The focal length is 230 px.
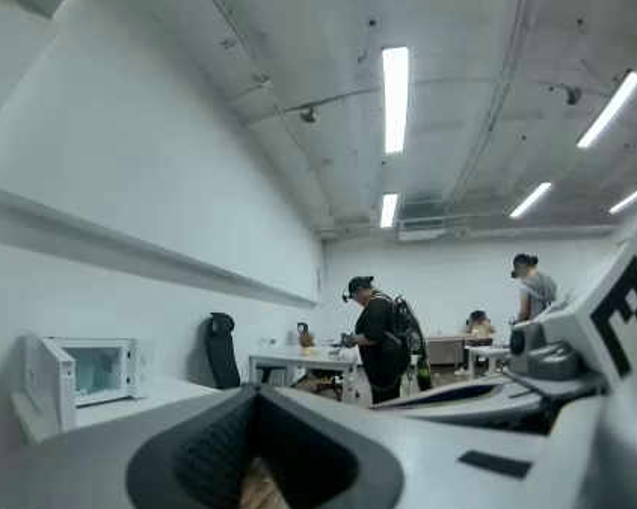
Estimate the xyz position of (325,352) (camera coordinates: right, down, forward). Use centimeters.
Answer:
(9.2, 94.1, 210.6)

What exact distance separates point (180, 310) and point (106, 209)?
770 millimetres

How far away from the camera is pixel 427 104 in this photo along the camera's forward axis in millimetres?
2309

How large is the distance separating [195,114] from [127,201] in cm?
93.7

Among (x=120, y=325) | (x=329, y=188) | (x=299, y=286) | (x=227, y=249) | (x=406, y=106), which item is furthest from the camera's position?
(x=329, y=188)

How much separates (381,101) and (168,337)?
9.402ft

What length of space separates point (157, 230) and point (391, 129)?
212.2cm

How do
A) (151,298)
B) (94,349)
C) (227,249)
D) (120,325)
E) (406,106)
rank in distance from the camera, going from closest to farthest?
(94,349)
(120,325)
(151,298)
(227,249)
(406,106)

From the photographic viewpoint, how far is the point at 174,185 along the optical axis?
43.34 inches

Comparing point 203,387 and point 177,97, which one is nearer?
point 203,387

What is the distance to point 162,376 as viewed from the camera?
0.933 meters

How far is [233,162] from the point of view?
1788 millimetres

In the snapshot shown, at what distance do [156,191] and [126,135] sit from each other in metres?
0.322

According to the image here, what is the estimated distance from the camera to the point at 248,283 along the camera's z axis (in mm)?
2028

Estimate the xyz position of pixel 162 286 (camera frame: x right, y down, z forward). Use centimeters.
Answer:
(-89.3, 17.5, 110.1)

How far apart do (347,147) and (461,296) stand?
3491 millimetres

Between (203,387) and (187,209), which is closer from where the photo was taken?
(203,387)

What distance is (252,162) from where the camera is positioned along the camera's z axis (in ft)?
7.069

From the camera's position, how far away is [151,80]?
0.929m

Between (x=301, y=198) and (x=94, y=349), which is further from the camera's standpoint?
(x=301, y=198)

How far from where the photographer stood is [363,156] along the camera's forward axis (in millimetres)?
3004

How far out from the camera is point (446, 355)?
12.672ft

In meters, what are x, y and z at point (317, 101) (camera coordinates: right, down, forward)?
(0.046, -1.315, 1.828)
